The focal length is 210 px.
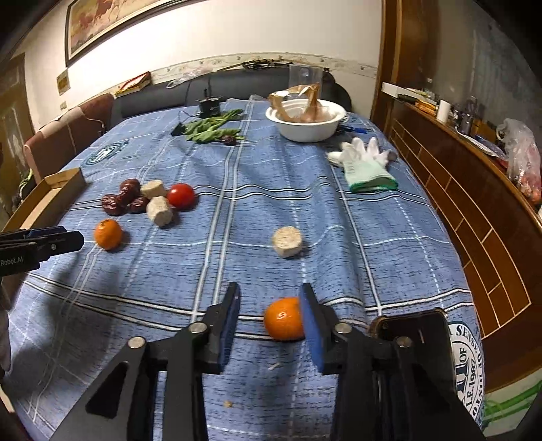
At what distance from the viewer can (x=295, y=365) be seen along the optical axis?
11.9 centimetres

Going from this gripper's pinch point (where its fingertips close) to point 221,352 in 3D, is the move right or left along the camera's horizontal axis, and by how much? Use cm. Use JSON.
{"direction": "left", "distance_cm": 1.9}

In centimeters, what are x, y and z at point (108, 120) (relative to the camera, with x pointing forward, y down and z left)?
(119.0, -97.4, 135.9)

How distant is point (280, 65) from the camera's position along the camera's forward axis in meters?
1.07

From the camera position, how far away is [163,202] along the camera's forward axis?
204 millimetres

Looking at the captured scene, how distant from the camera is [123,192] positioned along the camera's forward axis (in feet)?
0.70

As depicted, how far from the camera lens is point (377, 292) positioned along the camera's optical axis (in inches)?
6.02

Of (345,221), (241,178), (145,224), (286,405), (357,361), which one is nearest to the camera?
(357,361)

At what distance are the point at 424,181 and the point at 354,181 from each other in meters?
0.50

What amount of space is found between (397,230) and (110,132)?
33.22 inches

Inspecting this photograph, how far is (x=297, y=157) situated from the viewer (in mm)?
310

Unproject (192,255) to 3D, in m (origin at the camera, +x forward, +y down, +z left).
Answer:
(0.183, 0.020, 0.069)

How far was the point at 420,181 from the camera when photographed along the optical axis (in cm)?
54.8

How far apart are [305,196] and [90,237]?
0.28m

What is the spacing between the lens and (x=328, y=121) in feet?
0.97

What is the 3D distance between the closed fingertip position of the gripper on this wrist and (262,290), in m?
0.03

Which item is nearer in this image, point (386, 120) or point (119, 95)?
point (386, 120)

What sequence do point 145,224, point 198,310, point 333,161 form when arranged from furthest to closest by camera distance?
1. point 333,161
2. point 145,224
3. point 198,310

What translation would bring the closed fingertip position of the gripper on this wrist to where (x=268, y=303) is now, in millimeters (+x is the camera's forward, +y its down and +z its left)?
(24, 16, 1)

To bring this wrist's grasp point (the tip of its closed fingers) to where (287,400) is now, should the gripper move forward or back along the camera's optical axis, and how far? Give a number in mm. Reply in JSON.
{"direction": "back", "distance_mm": 29}

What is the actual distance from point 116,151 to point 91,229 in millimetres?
312

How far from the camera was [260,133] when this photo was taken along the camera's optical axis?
0.38 m

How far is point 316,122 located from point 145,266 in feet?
1.11

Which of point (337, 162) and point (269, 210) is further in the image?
point (337, 162)

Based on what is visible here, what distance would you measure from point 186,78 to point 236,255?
149.7cm

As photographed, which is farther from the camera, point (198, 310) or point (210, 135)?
point (210, 135)

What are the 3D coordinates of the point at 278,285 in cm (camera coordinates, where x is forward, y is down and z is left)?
(16.4, 4.2, -0.9)
